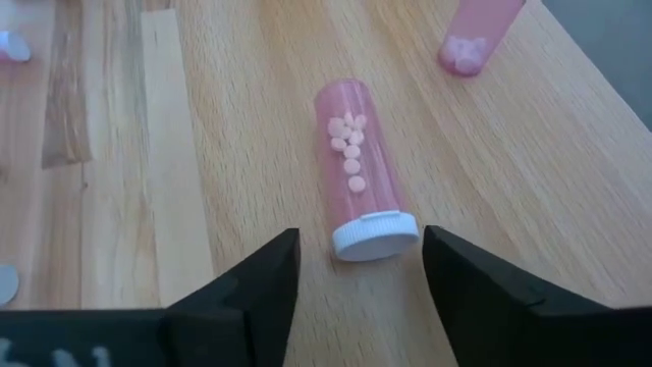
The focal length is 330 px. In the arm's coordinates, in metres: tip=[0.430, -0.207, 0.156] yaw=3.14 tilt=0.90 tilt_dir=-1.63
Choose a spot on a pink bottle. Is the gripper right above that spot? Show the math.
Pink bottle: pixel (392, 234)
Spot straight below the gripper: (362, 241)
Error right in the image ≈ 0.007 m
Error up in the image ≈ -0.002 m
Image right, in the arm's axes = (cos(yaw), sin(yaw)) = (cos(3.14), sin(3.14)) = (-1.000, 0.002)
Image up, in the arm's axes = (-sin(yaw), cos(yaw)) = (-0.002, -1.000)
Move = error right × image right + error up × image up = 0.007 × (-1.000, 0.002) + (-0.002) × (-0.002, -1.000) = (-0.007, 0.002) m
Target = tip + move = (0.430, -0.207) + (-0.007, 0.002) = (0.423, -0.205) m
Length of the move = √((-0.007)² + 0.002²) = 0.007 m
Lined up (within 0.02 m)? 0.007 < 0.02, so yes
